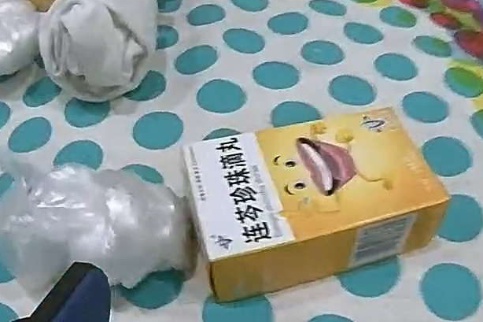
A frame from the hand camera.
### Is the yellow medicine box at x=296, y=204 too wide for the fingers, given they open to 3.4 cm?
yep

### Toward the white cloth at x=99, y=33: must the yellow medicine box at x=296, y=204 shift left or right in the frame?
left

### Which horizontal direction should the plastic bag at x=68, y=215 be moved so that it is in the centre of the image, not off to one side?
right

### Taking the white cloth at x=99, y=33 as the starting point, is the plastic bag at x=68, y=215 up or down in the frame?
down

### On screen, must the white cloth at x=99, y=33 move down or up to reach the yellow medicine box at x=296, y=204?
down

